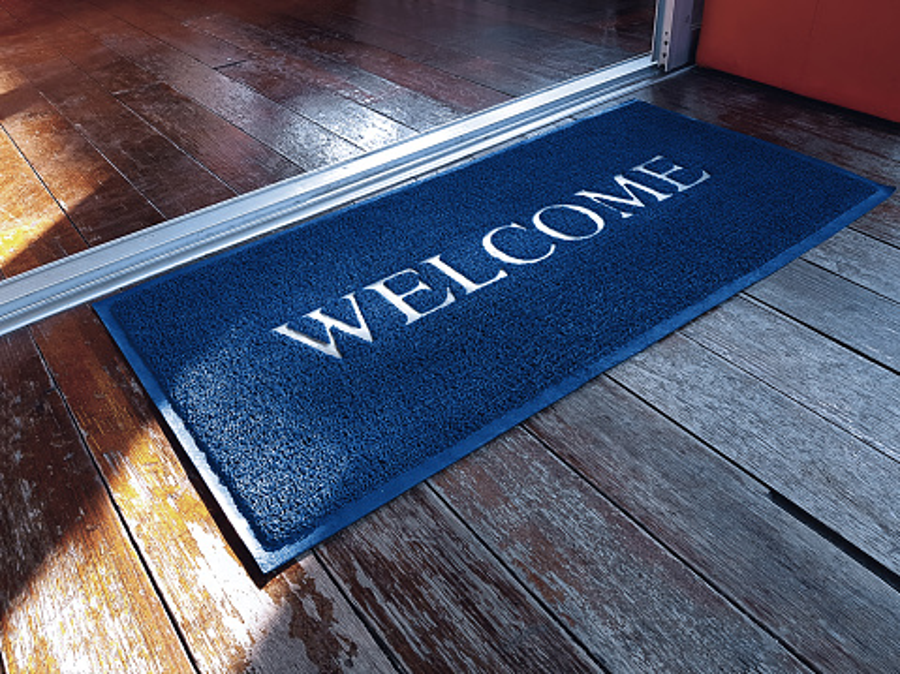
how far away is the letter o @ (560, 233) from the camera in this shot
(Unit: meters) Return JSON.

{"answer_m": 1.65}

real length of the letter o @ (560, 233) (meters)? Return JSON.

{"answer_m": 0.11}

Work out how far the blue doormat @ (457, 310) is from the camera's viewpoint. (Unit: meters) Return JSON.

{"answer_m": 1.51}

